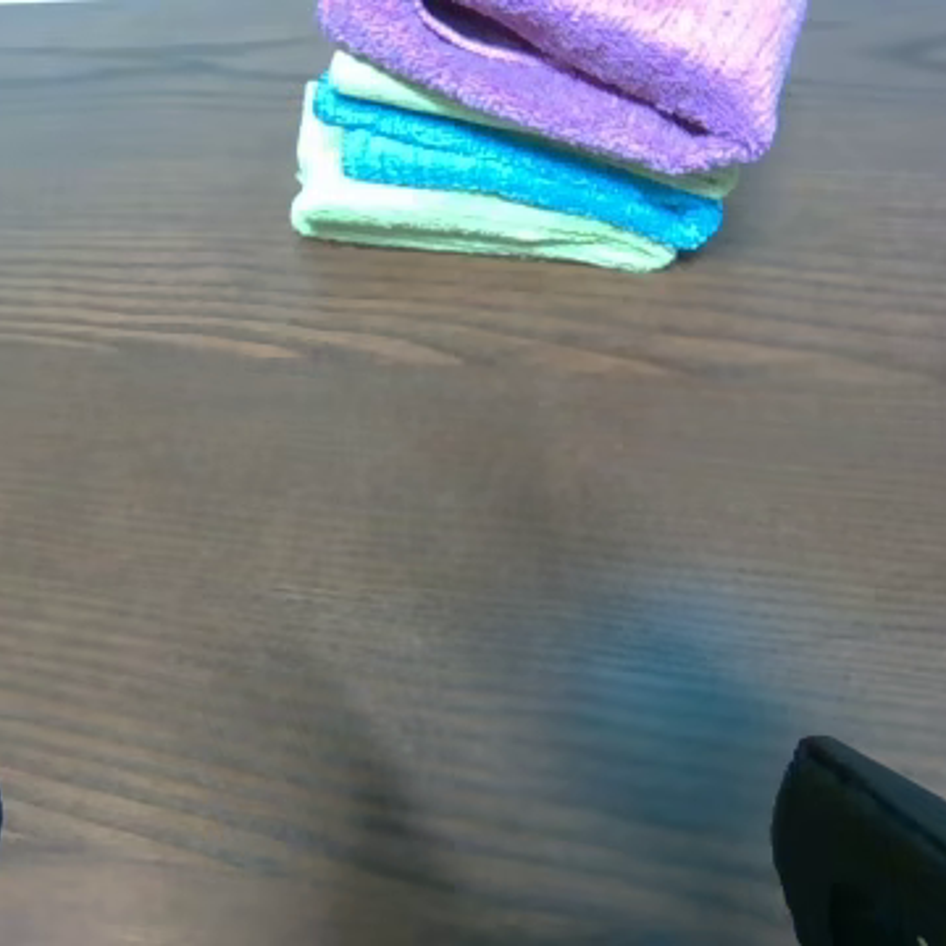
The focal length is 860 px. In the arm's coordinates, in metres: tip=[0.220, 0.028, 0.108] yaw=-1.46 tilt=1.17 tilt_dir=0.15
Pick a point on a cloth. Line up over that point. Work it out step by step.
Cloth: at (642, 80)
Spot straight below the gripper: below the image
Error right in the image ≈ 0.083 m
Error up in the image ≈ 0.241 m
Image right, in the arm's axes = (cos(yaw), sin(yaw)) = (cos(-1.46), sin(-1.46)) = (0.111, -0.994)
Image up, in the arm's axes = (-sin(yaw), cos(yaw)) = (0.994, 0.111)
Move = error right · image right + error up · image up = 0.083 · (0.111, -0.994) + 0.241 · (0.994, 0.111) = (0.249, -0.056) m
New position = tip + move = (0.220, 0.028) + (0.249, -0.056) = (0.469, -0.028) m
Length of the move = √(0.249² + (-0.056)²) = 0.255 m
Lined up before moving (within 0.02 m)? 0.255 ≥ 0.02, so no
